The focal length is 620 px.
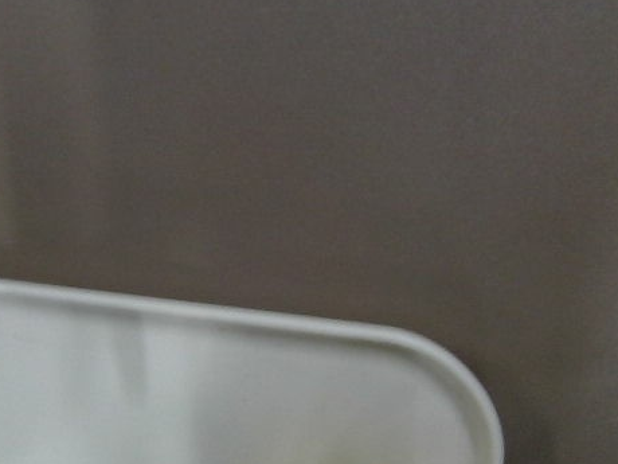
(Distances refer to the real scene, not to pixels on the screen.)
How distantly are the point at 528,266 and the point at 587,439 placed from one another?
0.173 feet

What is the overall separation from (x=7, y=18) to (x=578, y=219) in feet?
0.580

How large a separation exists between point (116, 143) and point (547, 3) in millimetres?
125

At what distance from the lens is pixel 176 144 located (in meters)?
0.186

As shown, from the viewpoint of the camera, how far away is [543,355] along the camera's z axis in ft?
0.582

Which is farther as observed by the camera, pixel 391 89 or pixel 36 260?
pixel 36 260

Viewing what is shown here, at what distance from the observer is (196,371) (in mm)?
195

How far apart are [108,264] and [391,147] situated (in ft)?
0.315

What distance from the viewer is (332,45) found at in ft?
0.569

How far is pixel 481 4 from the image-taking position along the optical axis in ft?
0.542

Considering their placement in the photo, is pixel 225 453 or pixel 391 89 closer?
pixel 391 89

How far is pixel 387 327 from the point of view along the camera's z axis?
0.183m

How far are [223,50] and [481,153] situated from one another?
77mm

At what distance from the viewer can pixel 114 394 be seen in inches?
7.95

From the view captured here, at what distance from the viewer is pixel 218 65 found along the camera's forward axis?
18.0 centimetres

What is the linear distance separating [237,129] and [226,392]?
0.082 metres

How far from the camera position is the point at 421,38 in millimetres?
169

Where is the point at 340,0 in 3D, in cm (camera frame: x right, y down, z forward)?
(0.8, -6.2, 17.1)

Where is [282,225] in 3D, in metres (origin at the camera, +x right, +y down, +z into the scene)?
(-0.008, -0.002, 0.184)

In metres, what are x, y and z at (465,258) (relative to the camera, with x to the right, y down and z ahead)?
(0.043, 0.008, 0.177)

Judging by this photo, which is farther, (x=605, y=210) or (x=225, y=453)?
(x=225, y=453)
